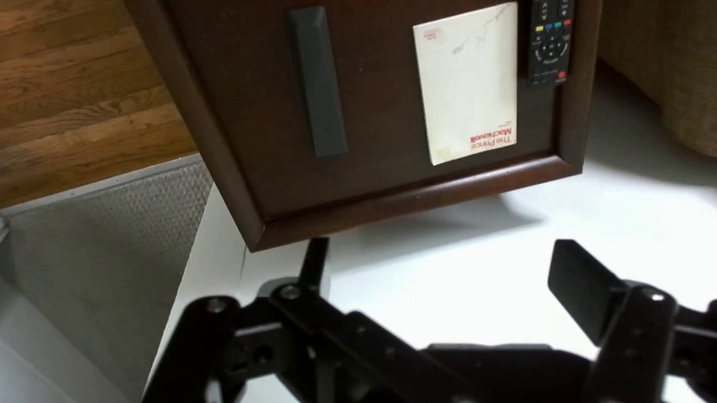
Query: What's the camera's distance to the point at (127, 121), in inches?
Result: 46.6 inches.
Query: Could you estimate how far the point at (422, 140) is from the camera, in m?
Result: 0.572 meters.
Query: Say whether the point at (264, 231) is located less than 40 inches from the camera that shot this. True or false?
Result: True.
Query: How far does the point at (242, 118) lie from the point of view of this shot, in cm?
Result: 52.5 centimeters.
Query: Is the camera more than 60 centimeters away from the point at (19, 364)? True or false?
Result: True.
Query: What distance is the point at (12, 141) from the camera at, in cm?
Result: 118.3 centimeters.
